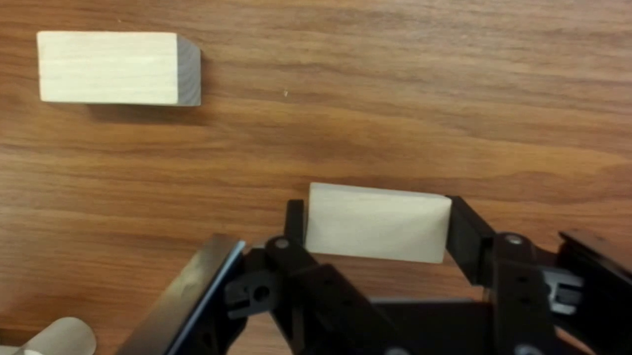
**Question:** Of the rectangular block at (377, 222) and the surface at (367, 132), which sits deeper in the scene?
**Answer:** The surface at (367, 132).

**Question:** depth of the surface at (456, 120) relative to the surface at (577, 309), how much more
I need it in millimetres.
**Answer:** Roughly 67mm.

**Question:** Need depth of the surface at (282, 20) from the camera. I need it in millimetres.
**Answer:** Roughly 179mm.

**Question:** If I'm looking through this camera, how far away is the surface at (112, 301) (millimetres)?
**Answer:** Roughly 211mm.

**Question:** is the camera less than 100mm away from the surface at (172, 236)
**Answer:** No.

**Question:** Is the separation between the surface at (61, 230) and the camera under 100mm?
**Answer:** No.

